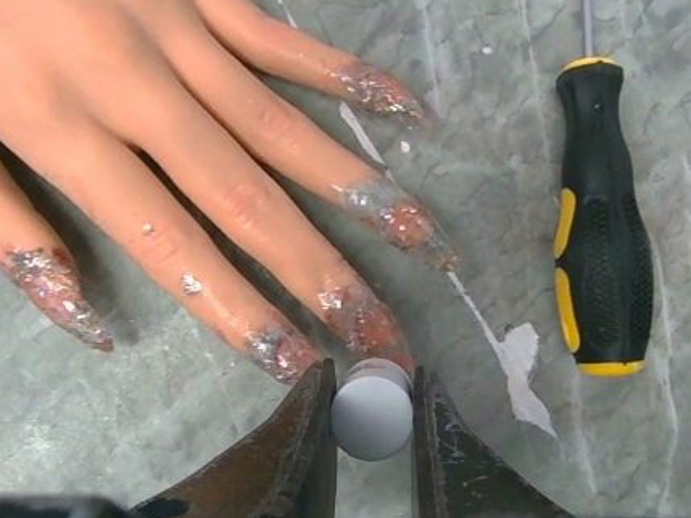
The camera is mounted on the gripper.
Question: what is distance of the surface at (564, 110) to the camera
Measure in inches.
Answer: 7.5

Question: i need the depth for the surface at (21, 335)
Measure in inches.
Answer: 7.4

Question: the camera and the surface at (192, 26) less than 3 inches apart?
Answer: no

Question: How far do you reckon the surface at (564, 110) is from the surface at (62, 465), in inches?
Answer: 6.5

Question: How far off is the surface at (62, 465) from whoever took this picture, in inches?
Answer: 7.4

